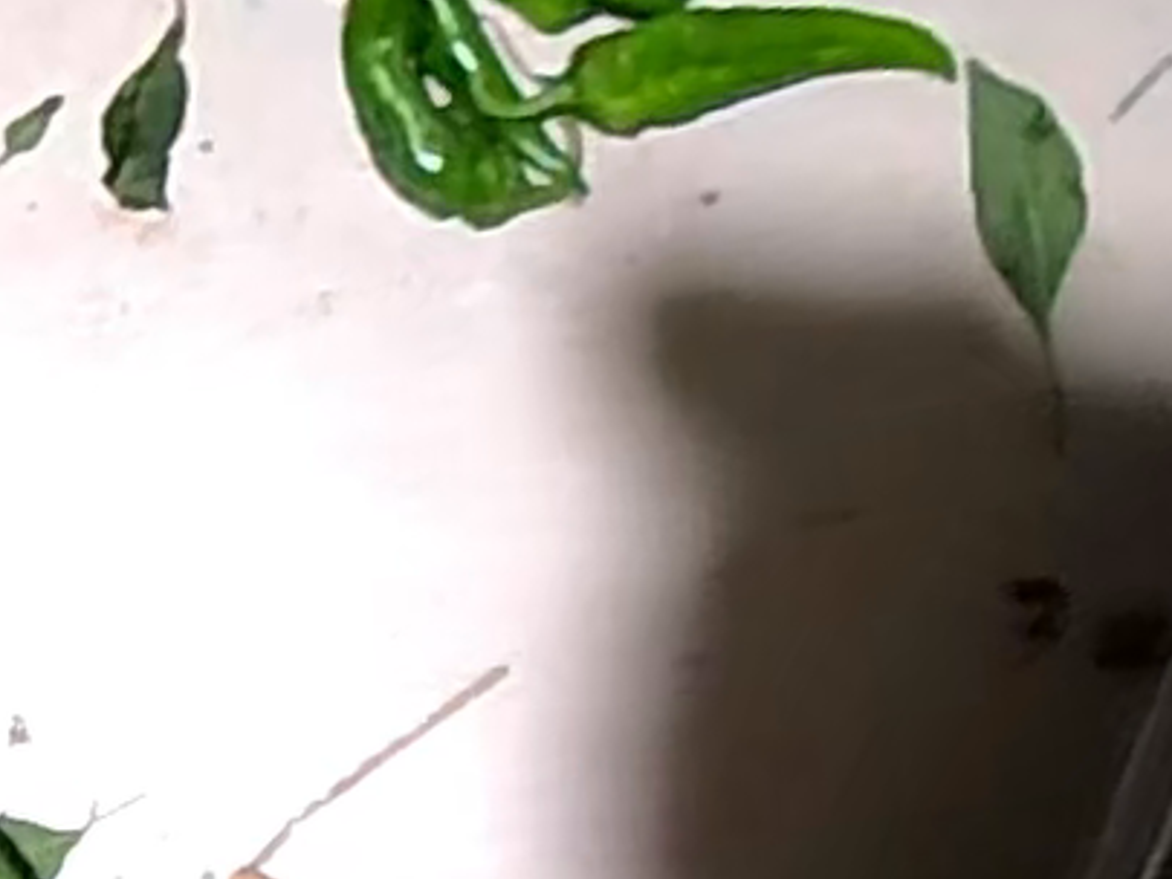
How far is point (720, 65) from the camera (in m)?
0.484
